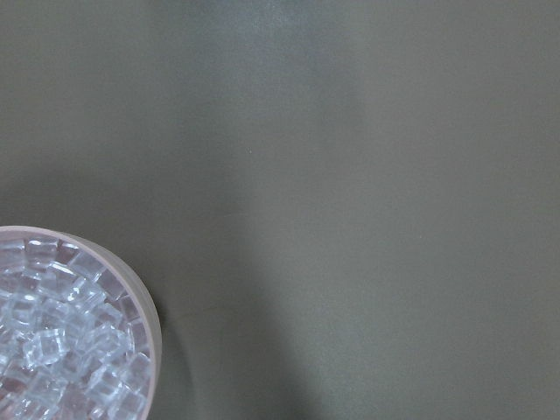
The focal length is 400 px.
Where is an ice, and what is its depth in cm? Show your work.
Location: (47, 347)
Opposite edges: (41, 331), (49, 364)
Size in pixels = √((49 − 41)² + (364 − 331)²) = 34 px
Real size ≈ 2.8 cm
Distance = focal length × real size / size in pixels = 400 × 2.8 / 34 = 32.9 cm
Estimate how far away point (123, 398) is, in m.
0.321
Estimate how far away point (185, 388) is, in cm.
38.4
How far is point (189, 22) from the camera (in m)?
0.373
